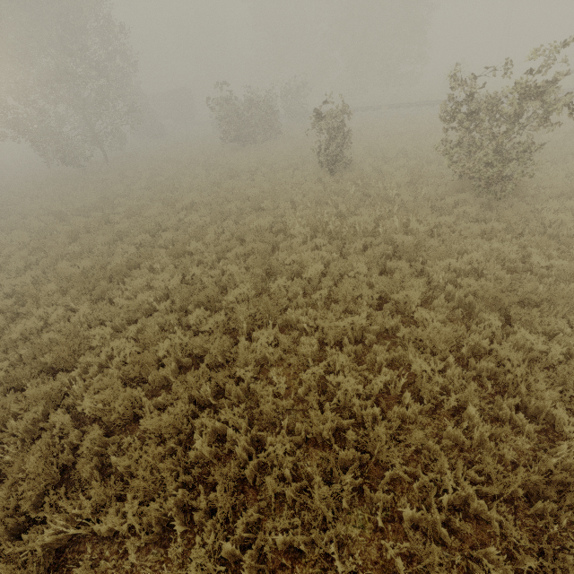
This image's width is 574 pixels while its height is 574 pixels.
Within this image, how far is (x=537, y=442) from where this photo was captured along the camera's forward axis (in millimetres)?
3959

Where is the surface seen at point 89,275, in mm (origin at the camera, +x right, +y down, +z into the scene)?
(-6412, -363, 9305)

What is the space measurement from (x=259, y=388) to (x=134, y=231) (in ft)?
32.8

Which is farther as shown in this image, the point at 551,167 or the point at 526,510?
the point at 551,167

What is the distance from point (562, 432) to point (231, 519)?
4470 millimetres

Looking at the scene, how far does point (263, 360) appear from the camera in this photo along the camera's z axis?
5762mm

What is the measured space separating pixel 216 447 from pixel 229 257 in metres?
5.72

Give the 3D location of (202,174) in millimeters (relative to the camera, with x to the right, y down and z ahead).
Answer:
(-5459, -7249, 18484)

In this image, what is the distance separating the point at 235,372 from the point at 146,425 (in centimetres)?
173

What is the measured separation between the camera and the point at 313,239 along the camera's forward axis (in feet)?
29.4

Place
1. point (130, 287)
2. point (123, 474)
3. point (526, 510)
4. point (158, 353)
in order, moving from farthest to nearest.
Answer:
1. point (130, 287)
2. point (158, 353)
3. point (123, 474)
4. point (526, 510)

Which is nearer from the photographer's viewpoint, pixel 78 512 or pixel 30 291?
pixel 78 512

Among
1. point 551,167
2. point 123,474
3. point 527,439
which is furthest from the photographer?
point 551,167

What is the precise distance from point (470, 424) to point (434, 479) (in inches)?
37.6

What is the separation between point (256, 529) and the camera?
3621 millimetres

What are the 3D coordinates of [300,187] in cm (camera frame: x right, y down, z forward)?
(65, -465, 1348)

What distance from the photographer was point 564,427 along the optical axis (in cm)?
377

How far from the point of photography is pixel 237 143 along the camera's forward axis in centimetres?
2439

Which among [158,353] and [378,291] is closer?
[158,353]

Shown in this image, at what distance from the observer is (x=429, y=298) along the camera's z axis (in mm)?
6586
